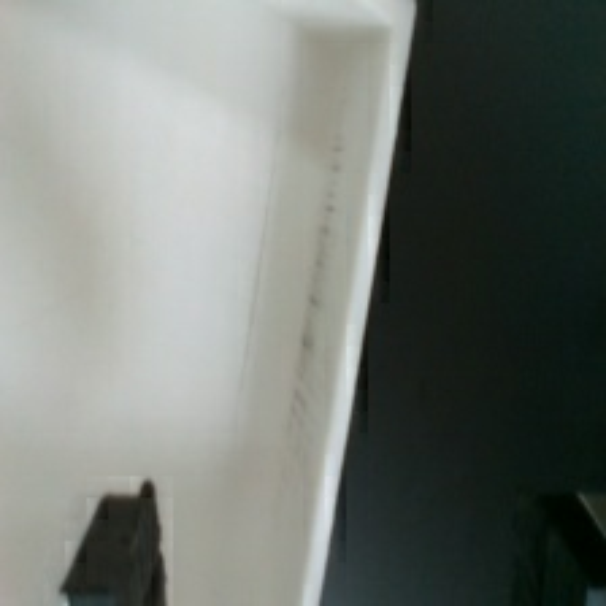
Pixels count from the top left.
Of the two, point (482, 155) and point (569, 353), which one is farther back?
point (569, 353)

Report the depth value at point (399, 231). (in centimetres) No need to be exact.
23 centimetres

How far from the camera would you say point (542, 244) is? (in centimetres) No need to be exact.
26 centimetres

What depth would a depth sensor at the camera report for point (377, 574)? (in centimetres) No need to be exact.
25 centimetres

